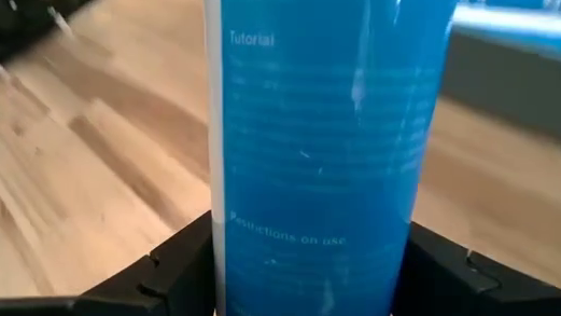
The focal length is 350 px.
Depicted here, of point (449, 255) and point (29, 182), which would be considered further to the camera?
point (29, 182)

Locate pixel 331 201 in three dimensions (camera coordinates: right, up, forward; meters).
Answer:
(0.009, -0.008, 0.063)

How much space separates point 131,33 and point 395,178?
474 millimetres

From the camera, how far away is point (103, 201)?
0.292m

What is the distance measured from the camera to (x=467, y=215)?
224 millimetres

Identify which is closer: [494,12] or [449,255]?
[449,255]

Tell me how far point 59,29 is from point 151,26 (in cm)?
16.8

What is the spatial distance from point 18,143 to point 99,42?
0.563 ft

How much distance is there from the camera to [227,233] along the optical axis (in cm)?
7.3

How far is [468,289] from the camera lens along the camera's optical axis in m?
0.061

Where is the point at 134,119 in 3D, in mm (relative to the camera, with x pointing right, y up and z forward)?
(-150, 39, 349)

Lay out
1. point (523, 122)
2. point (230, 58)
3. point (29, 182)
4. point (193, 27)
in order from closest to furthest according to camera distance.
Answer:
point (230, 58), point (523, 122), point (29, 182), point (193, 27)

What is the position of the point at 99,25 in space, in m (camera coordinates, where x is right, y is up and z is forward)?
(-0.258, 0.188, 0.485)

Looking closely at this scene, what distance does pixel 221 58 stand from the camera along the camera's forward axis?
6.4 cm

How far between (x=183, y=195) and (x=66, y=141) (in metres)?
0.166

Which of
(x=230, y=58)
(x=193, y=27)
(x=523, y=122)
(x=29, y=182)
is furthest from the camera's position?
(x=193, y=27)

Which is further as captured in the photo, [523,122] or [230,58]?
[523,122]

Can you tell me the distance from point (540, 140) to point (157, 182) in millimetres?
290

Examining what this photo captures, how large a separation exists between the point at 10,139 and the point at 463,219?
44.6cm

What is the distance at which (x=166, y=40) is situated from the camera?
0.425 meters

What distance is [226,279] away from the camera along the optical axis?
78mm

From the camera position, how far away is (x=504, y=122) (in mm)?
257

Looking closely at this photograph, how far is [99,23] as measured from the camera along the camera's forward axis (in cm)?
48.9
